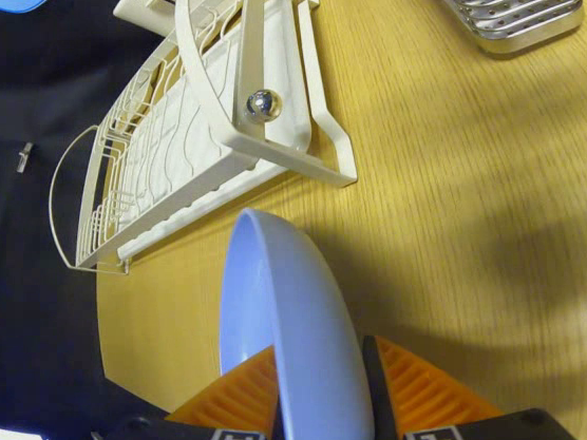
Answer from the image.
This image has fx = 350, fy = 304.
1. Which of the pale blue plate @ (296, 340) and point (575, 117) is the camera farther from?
point (575, 117)
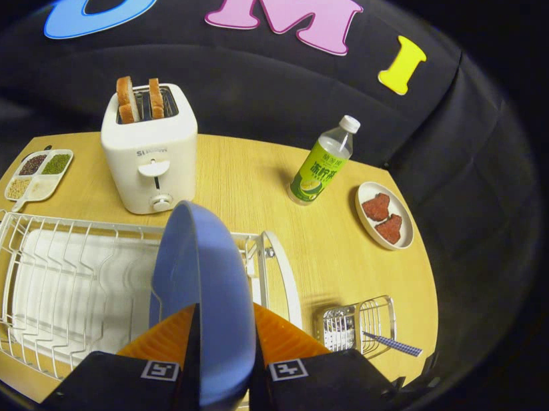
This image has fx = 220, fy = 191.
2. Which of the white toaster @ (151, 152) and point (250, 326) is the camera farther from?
white toaster @ (151, 152)
